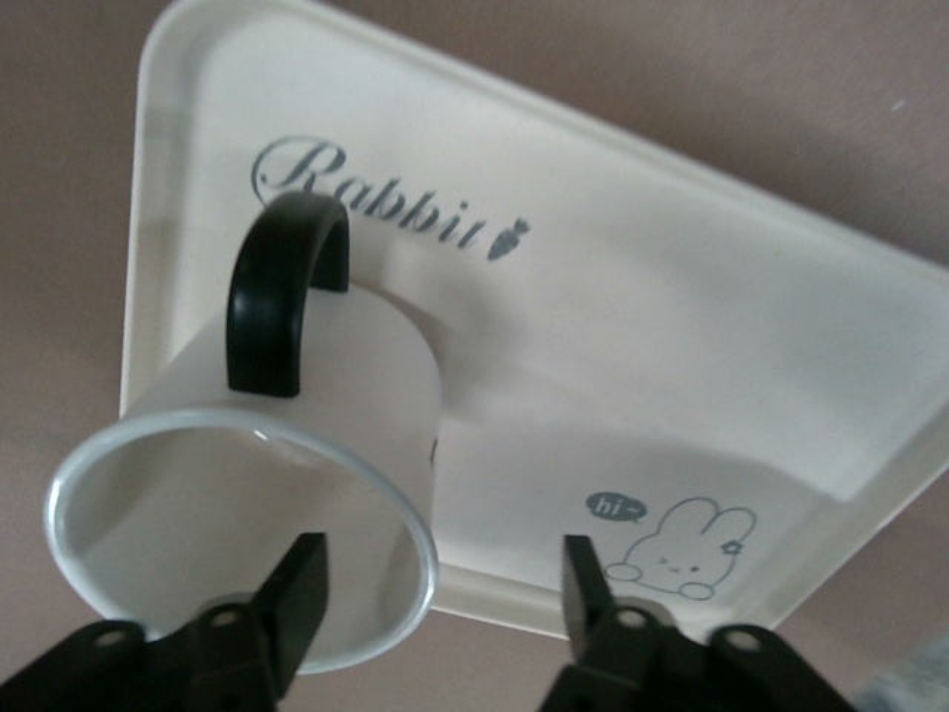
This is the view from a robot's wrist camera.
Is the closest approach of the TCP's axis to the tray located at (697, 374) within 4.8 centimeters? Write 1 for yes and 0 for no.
0
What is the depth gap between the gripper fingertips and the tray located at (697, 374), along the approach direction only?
Close to 53 millimeters.
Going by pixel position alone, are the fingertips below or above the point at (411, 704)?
The fingertips appear above the point at (411, 704) in the camera image.
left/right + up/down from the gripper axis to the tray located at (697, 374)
The gripper should go 91 millimeters to the right and 53 millimeters up.
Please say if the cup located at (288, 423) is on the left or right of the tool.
left
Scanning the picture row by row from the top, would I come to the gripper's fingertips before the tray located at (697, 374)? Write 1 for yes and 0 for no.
0.
